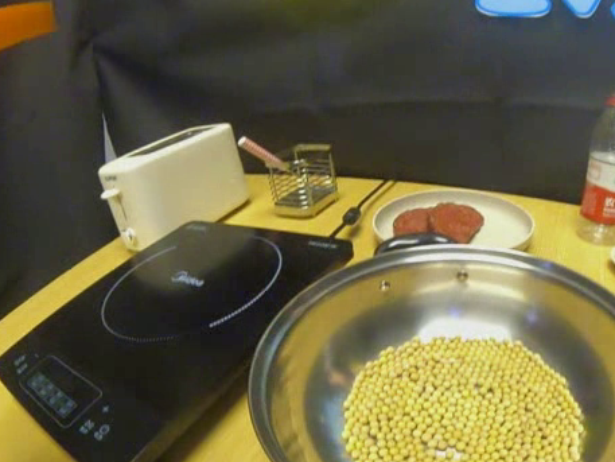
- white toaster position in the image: (174, 182)
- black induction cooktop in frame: yes
